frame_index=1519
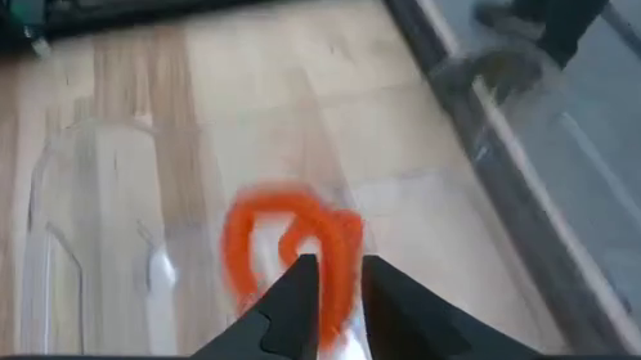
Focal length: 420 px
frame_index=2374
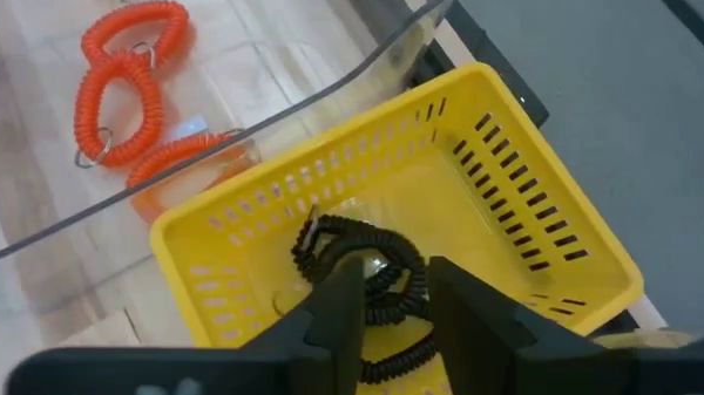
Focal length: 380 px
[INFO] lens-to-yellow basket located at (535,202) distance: 161 mm.
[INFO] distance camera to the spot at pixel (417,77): 210 mm.
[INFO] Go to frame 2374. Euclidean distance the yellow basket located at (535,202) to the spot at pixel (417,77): 94 mm.
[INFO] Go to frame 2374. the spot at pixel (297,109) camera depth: 211 mm.
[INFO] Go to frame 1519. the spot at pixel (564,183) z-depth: 294 mm.
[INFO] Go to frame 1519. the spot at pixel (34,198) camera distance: 277 mm.
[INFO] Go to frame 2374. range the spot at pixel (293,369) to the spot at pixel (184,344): 168 mm.
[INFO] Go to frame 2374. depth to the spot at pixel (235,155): 203 mm.
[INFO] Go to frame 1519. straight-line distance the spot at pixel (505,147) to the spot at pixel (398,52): 124 mm.
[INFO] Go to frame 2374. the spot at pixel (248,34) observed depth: 224 mm.
